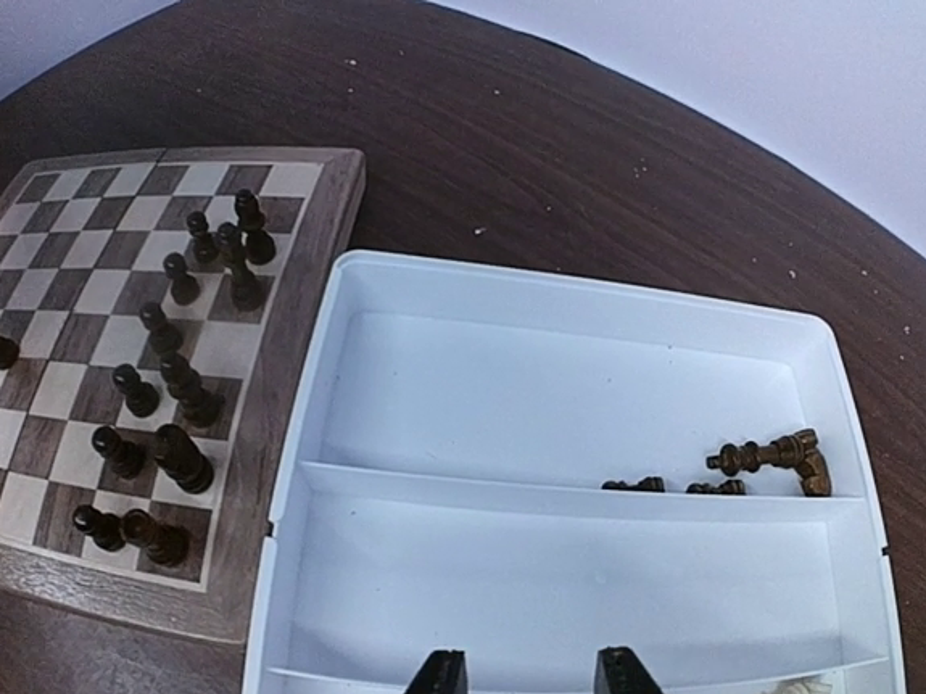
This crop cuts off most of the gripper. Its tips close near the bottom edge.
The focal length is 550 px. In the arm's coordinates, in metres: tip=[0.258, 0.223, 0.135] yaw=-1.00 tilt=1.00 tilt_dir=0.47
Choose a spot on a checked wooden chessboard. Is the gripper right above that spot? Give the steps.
Checked wooden chessboard: at (90, 224)
Going straight down, the gripper lands at: (486, 686)
Gap right in the image ≈ -0.255 m
Gap up in the image ≈ 0.217 m
Image right, in the arm's axes = (cos(yaw), sin(yaw)) = (cos(-1.00), sin(-1.00)) = (0.540, -0.841)
Image up, in the arm's axes = (-sin(yaw), cos(yaw)) = (0.841, 0.540)
Move = gap right * image right + gap up * image up = -0.255 * (0.540, -0.841) + 0.217 * (0.841, 0.540) = (0.045, 0.332) m
Goal = tip + move = (0.258, 0.223) + (0.045, 0.332) = (0.303, 0.555) m
Distance to move = sqrt(0.045^2 + 0.332^2) = 0.335 m
Lined up (within 0.02 m)? 0.335 >= 0.02, so no
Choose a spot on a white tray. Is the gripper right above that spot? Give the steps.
White tray: at (474, 398)
Going straight down, the gripper lands at: (486, 686)
Gap right in the image ≈ -0.008 m
Gap up in the image ≈ 0.132 m
Image right, in the arm's axes = (cos(yaw), sin(yaw)) = (cos(-1.00), sin(-1.00)) = (0.540, -0.841)
Image up, in the arm's axes = (-sin(yaw), cos(yaw)) = (0.841, 0.540)
Move = gap right * image right + gap up * image up = -0.008 * (0.540, -0.841) + 0.132 * (0.841, 0.540) = (0.107, 0.078) m
Goal = tip + move = (0.258, 0.223) + (0.107, 0.078) = (0.365, 0.301) m
Distance to move = sqrt(0.107^2 + 0.078^2) = 0.132 m
Lined up (within 0.02 m)? 0.132 >= 0.02, so no
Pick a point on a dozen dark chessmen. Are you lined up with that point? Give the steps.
Dozen dark chessmen: at (173, 450)
Going straight down, the gripper lands at: (486, 686)
Gap right in the image ≈ -0.119 m
Gap up in the image ≈ 0.068 m
Image right, in the arm's axes = (cos(yaw), sin(yaw)) = (cos(-1.00), sin(-1.00)) = (0.540, -0.841)
Image up, in the arm's axes = (-sin(yaw), cos(yaw)) = (0.841, 0.540)
Move = gap right * image right + gap up * image up = -0.119 * (0.540, -0.841) + 0.068 * (0.841, 0.540) = (-0.007, 0.137) m
Goal = tip + move = (0.258, 0.223) + (-0.007, 0.137) = (0.251, 0.360) m
Distance to move = sqrt((-0.007)^2 + 0.137^2) = 0.137 m
Lined up (within 0.02 m)? 0.137 >= 0.02, so no
